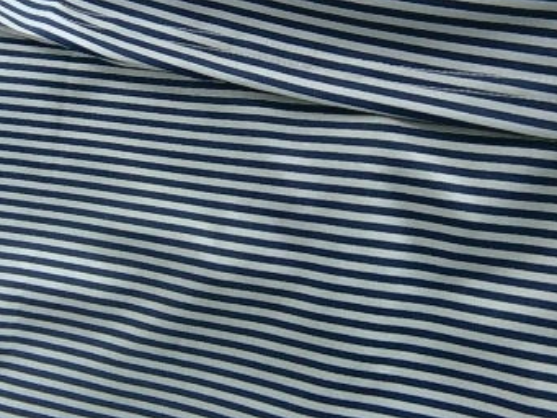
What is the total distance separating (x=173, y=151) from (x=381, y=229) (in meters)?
0.083

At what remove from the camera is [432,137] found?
248 millimetres

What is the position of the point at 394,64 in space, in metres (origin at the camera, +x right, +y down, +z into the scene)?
(0.039, -0.048, 0.251)

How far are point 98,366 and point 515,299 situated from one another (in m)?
0.154

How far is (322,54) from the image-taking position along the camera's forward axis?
259mm

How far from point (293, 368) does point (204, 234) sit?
0.057 m

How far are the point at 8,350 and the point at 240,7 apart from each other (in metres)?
0.160

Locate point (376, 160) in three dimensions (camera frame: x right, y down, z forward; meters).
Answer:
(0.033, -0.016, 0.252)

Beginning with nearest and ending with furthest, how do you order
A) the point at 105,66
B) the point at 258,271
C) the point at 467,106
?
the point at 467,106, the point at 258,271, the point at 105,66

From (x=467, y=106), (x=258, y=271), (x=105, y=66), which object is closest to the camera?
(x=467, y=106)

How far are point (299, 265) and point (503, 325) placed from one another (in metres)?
0.070

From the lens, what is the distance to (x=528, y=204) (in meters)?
0.241

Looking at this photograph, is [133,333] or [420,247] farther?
[133,333]

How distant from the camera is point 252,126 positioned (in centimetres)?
26.9

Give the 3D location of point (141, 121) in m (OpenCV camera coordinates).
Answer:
(-0.052, -0.033, 0.285)

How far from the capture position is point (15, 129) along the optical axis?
303 millimetres

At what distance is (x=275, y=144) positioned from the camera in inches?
10.42

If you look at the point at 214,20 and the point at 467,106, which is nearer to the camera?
the point at 467,106

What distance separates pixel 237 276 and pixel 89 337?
6.6 cm

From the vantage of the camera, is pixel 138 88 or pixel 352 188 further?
pixel 138 88

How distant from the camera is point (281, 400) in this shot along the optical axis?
0.864 feet

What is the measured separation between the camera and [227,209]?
0.887 feet

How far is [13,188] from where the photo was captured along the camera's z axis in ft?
0.994
